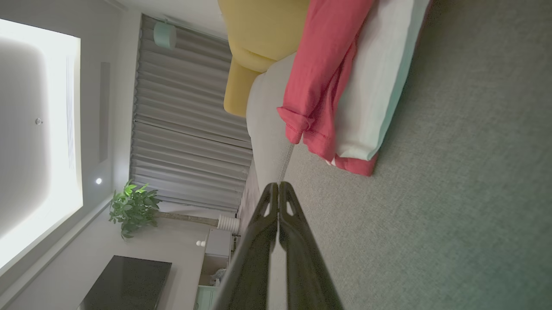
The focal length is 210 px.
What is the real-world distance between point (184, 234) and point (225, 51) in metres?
2.918

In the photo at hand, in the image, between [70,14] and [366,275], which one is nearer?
[366,275]

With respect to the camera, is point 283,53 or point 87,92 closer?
point 283,53

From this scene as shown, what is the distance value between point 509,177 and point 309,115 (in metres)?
0.140

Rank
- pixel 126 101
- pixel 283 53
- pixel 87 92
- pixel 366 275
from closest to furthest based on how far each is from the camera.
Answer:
1. pixel 366 275
2. pixel 283 53
3. pixel 87 92
4. pixel 126 101

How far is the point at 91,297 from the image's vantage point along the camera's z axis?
208.9cm

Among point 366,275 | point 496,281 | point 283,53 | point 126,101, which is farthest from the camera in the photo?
point 126,101

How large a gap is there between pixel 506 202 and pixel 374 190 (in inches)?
3.25

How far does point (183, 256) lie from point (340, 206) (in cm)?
333.0

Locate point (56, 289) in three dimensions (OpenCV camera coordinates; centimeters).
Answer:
(-236.9, 127.4, 215.4)

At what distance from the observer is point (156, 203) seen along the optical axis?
313.0 cm

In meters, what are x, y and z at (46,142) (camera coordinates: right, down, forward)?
(-2.761, -0.357, 2.434)

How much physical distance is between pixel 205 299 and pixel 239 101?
2307 millimetres

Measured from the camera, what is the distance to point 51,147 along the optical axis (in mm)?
2524

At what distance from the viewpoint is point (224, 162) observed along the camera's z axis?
3.862m

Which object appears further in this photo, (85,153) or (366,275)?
(85,153)

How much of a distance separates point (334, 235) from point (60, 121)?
145.30 inches

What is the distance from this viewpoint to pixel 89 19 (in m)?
2.364

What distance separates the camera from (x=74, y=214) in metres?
2.916

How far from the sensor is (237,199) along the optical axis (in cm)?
416.3

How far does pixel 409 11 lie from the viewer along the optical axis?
0.406ft

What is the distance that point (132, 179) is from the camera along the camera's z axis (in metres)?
3.768

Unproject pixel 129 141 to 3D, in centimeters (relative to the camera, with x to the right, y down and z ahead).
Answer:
(-244.1, -51.4, 348.6)
